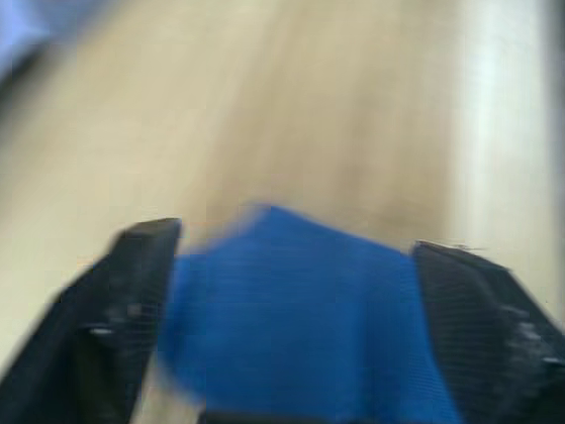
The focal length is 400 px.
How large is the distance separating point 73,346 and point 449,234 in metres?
0.155

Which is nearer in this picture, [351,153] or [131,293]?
[131,293]

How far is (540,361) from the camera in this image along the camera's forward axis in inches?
2.45

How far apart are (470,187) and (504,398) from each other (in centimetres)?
13.8

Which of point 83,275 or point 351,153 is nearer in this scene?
point 83,275

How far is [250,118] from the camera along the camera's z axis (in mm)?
211

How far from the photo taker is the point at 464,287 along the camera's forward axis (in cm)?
8.1

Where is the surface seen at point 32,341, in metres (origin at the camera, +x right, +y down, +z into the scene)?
(-0.038, 0.020, 0.059)

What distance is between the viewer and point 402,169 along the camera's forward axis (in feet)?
0.637

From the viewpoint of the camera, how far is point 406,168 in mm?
195

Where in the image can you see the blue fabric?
[291, 329]

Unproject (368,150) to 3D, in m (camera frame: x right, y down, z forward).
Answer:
(0.042, -0.030, 0.200)

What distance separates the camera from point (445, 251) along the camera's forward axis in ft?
0.300

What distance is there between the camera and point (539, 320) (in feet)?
0.221

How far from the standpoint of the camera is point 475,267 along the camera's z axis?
81mm
